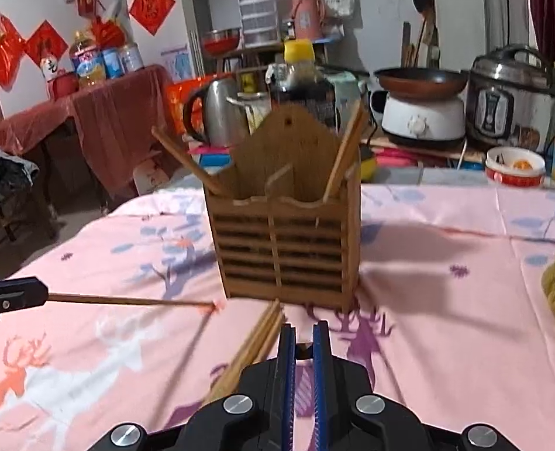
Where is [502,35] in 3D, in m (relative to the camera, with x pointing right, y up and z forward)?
(1.309, 1.164, 1.625)

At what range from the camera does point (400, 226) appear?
485 millimetres

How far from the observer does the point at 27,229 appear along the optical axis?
6.495 feet

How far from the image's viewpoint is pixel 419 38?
1.976m

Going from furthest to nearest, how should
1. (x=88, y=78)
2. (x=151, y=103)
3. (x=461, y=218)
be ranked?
(x=151, y=103)
(x=88, y=78)
(x=461, y=218)

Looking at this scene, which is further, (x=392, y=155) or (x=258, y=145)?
(x=392, y=155)

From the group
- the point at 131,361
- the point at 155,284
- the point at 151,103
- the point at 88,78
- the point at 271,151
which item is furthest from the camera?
the point at 151,103

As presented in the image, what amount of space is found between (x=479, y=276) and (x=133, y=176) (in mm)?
2025

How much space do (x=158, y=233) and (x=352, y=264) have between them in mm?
360

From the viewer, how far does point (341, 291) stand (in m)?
0.344

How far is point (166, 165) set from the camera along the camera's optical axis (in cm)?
230.0

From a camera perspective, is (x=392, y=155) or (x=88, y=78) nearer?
(x=392, y=155)

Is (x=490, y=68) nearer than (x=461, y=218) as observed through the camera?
No

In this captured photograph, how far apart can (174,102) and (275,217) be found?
2.022 metres

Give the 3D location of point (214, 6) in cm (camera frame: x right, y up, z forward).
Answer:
(-49.7, 164.8, 232.1)

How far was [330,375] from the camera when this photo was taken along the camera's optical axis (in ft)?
0.289

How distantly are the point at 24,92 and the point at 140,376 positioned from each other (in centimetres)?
267.6

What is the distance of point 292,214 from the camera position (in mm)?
328

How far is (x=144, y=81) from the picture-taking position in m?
1.950

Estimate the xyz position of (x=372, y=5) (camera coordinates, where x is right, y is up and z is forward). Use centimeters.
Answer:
(59.1, 146.0, 199.5)

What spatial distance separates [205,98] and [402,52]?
1619 mm

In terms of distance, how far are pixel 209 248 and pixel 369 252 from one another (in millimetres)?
215

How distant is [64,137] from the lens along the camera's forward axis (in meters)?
1.600
